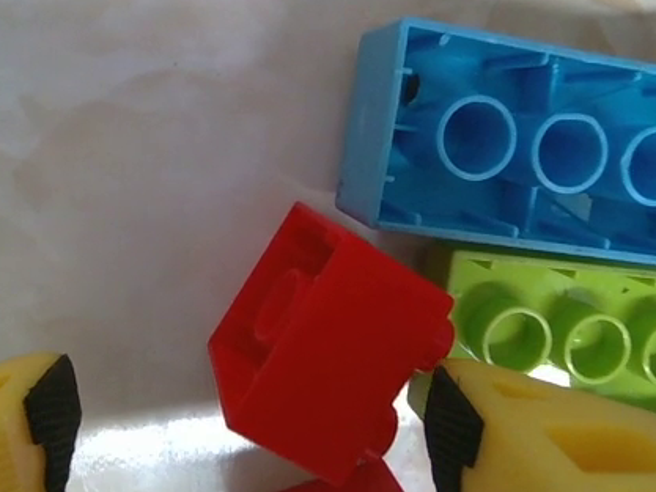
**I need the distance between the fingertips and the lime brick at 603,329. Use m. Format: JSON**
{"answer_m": 0.068}

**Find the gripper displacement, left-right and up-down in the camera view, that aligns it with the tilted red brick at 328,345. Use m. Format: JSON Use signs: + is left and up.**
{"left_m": -0.010, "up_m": 0.012}

